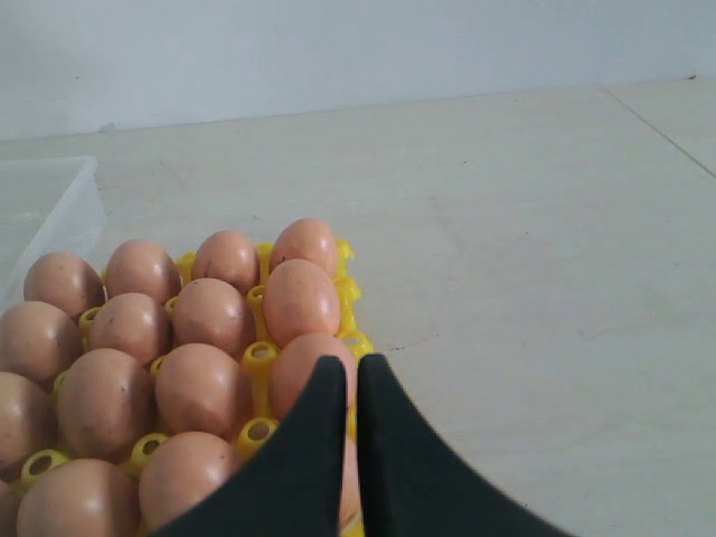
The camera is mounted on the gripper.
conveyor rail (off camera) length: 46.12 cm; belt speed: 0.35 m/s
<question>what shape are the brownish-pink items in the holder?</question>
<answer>They're rounded ovals, like typical eggs.</answer>
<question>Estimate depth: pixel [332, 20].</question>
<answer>603 mm</answer>
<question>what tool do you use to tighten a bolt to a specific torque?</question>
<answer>a torque wrench</answer>
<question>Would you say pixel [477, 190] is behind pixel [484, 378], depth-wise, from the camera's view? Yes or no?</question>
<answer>Yes</answer>
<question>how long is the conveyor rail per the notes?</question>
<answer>The conveyor rail is 46.12 cm long.</answer>
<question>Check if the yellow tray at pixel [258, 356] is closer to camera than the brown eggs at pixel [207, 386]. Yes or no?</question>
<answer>No</answer>
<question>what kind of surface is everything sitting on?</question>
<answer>It's all on a pale, flat tabletop.</answer>
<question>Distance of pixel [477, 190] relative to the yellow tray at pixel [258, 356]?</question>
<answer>289 mm</answer>
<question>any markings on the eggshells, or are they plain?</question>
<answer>small darker speckles</answer>
